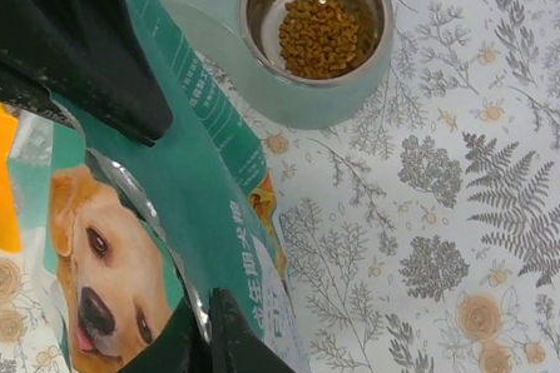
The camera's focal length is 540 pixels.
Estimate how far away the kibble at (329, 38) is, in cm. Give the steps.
True size ≈ 7.8 cm
Opposite edges: (280, 38), (363, 38)
Apparent size = 363 - 280 = 83 px
Distance = focal length × true size / apparent size = 540 × 7.8 / 83 = 50.7 cm
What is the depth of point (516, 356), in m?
0.480
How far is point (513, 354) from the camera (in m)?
0.480
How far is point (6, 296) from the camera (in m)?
0.473
